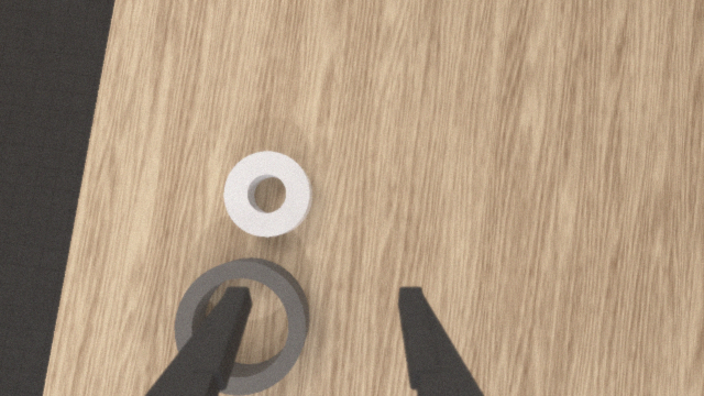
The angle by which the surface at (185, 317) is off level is 0°.
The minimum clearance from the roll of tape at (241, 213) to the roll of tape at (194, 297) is 20 millimetres.
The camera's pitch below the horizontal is 86°.
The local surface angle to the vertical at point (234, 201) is 90°.
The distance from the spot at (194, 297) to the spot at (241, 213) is 74 millimetres.
